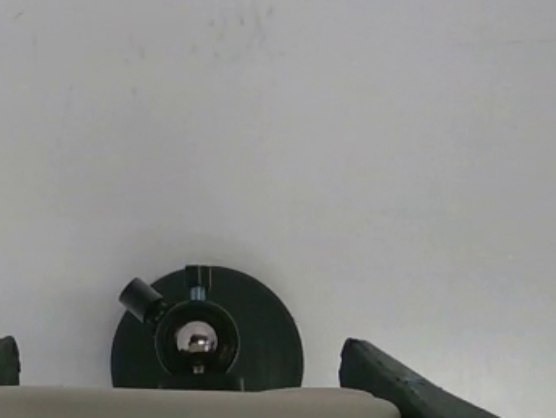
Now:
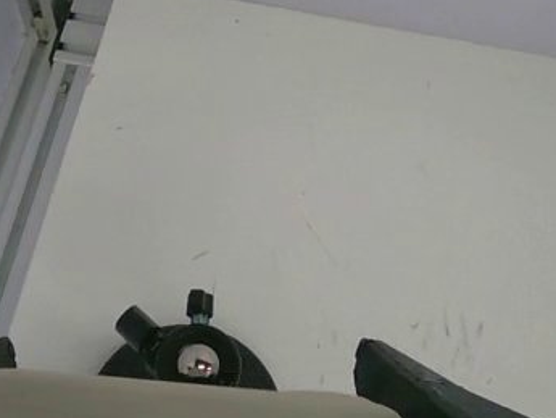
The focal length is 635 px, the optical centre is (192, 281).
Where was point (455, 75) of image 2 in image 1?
out of view
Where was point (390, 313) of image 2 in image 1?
[188, 18]
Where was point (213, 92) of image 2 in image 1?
out of view
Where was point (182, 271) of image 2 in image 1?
[5, 31]
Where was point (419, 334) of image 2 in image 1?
[215, 29]
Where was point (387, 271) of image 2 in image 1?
out of view
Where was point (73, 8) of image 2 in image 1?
out of view
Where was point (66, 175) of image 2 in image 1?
out of view
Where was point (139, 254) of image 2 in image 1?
out of view
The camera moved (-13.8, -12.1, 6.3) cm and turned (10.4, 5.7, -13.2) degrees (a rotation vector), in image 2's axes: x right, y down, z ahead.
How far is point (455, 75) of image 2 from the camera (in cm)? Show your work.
Same point in image 1: out of view, so can't triangulate
Estimated depth ≈ 45.9 cm
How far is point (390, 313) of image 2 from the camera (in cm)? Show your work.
Same point in image 1: (188, 18)
Lens distortion: small
Corrected for the turn = (188, 18) rotated by (-10.4, -5.7, 13.2) degrees = (171, 142)
Disparity in x = 171 − 390 = -219 px
Pixels from centre = 171 − 192 = -21 px
Depth = (focal length × move right − pixels from centre × move ahead) / disparity = (635 × (-13.8) − (-21) × 6.3) / (-219) = (-8763 − (-132.3)) / (-219) = -8630.7 / (-219) = 39.4 cm
